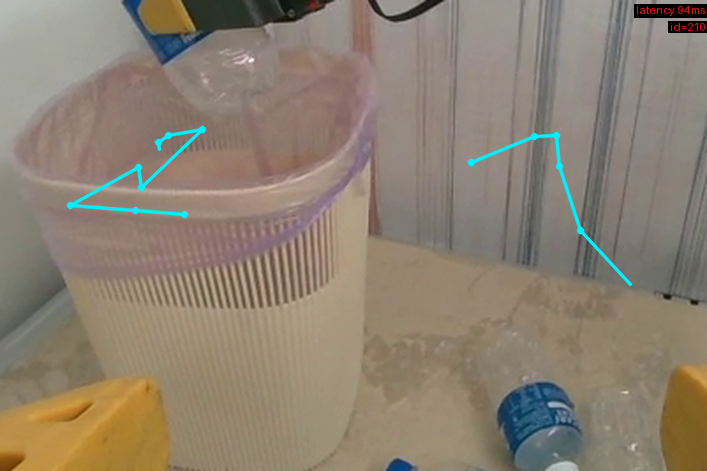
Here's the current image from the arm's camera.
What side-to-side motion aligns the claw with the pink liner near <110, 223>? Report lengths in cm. left by 18.9 cm
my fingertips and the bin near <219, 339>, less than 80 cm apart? yes
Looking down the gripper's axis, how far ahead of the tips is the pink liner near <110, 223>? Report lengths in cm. 30.1 cm
